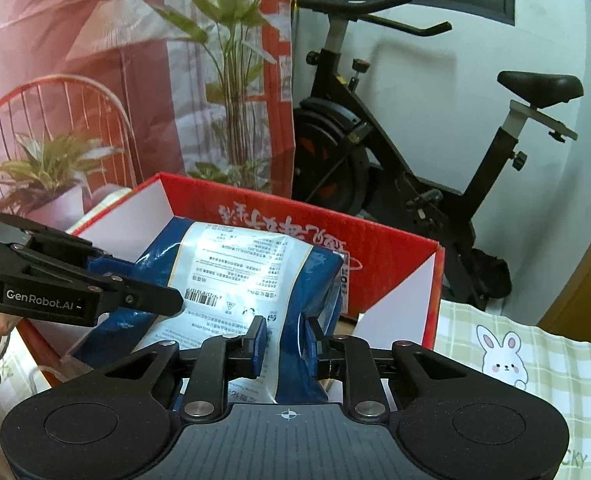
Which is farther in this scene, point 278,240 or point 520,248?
point 520,248

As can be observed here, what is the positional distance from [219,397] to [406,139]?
1149 millimetres

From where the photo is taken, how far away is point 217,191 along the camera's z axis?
28.0 cm

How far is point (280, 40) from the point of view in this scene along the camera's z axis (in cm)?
69.4

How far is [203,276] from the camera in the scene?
17.7 cm

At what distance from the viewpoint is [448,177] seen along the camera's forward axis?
984mm

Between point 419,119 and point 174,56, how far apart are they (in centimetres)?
85.2

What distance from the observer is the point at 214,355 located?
0.078 meters

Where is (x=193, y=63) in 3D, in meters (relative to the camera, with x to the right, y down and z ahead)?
(-0.233, -0.415, 0.559)

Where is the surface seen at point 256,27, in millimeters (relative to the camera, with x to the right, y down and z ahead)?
(-98, -572, 621)

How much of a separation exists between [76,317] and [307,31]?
106.3 cm

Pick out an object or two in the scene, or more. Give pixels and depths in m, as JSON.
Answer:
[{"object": "package", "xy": [252, 271], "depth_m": 0.165}, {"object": "plant-print curtain", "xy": [124, 100], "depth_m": 0.479}, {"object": "box walls", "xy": [396, 248], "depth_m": 0.225}]

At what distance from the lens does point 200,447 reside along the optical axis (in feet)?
0.138

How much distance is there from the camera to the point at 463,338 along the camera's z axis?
282 mm

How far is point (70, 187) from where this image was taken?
0.462 metres

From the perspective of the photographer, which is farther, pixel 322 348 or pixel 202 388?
pixel 322 348

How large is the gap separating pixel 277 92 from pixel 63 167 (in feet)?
2.006

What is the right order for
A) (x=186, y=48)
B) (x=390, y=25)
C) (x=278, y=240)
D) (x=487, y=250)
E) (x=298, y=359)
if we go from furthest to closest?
(x=487, y=250) → (x=390, y=25) → (x=186, y=48) → (x=278, y=240) → (x=298, y=359)
